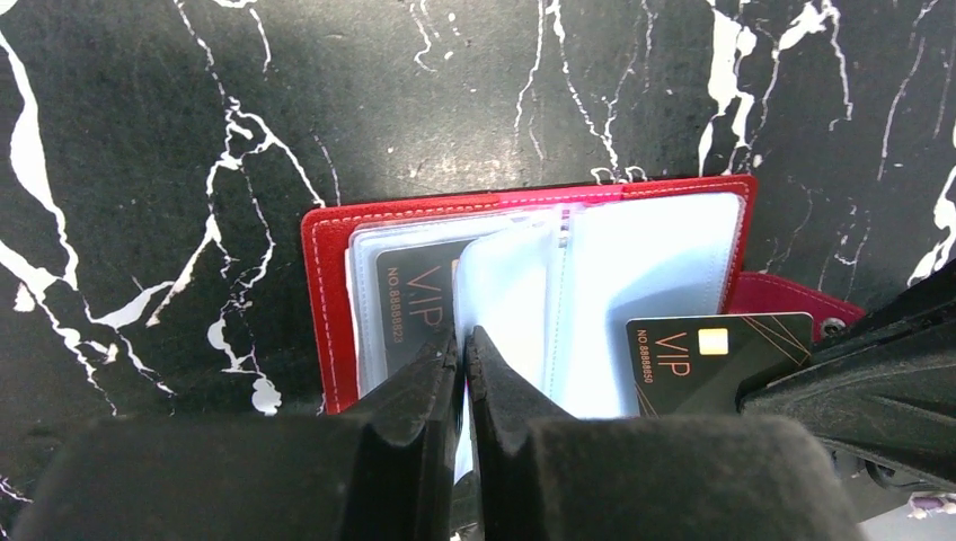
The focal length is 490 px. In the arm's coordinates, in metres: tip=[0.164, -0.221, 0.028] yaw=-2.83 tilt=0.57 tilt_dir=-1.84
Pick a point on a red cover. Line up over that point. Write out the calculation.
Red cover: at (329, 224)
Spot straight below the gripper: (450, 316)
Offset right in the image ≈ -0.034 m
Offset up in the image ≈ 0.033 m
Image right, in the arm's axes = (cos(yaw), sin(yaw)) = (cos(-2.83), sin(-2.83)) = (-0.952, -0.307)
Image up, in the arm's axes = (-sin(yaw), cos(yaw)) = (0.307, -0.952)
Move = offset right · image right + offset up · image up = -0.034 · (-0.952, -0.307) + 0.033 · (0.307, -0.952) = (0.042, -0.021) m
Goal = tip + move = (0.164, -0.221) + (0.042, -0.021) = (0.206, -0.242) m
Length of the move = √(0.042² + (-0.021)²) = 0.047 m
Already lined up (within 0.02 m)? 0.047 ≥ 0.02, so no
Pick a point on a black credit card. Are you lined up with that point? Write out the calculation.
Black credit card: at (711, 357)
Spot straight below the gripper: (450, 316)
Offset right in the image ≈ 0.084 m
Offset up in the image ≈ -0.017 m
Image right, in the arm's axes = (cos(yaw), sin(yaw)) = (cos(-2.83), sin(-2.83)) = (-0.952, -0.307)
Image up, in the arm's axes = (-sin(yaw), cos(yaw)) = (0.307, -0.952)
Move = offset right · image right + offset up · image up = 0.084 · (-0.952, -0.307) + (-0.017) · (0.307, -0.952) = (-0.085, -0.010) m
Goal = tip + move = (0.164, -0.221) + (-0.085, -0.010) = (0.079, -0.231) m
Length of the move = √((-0.085)² + (-0.010)²) = 0.086 m
Lined up (within 0.02 m)? 0.086 ≥ 0.02, so no
